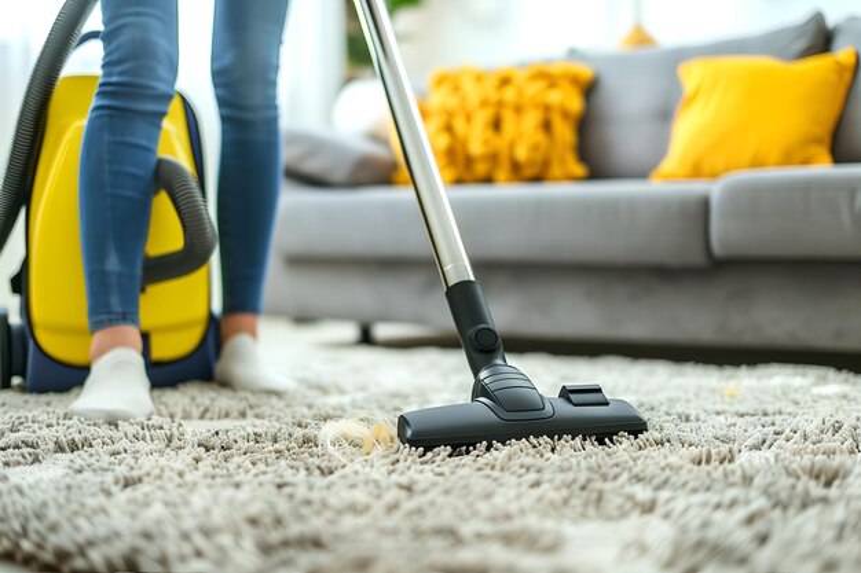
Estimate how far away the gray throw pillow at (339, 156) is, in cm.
206.2
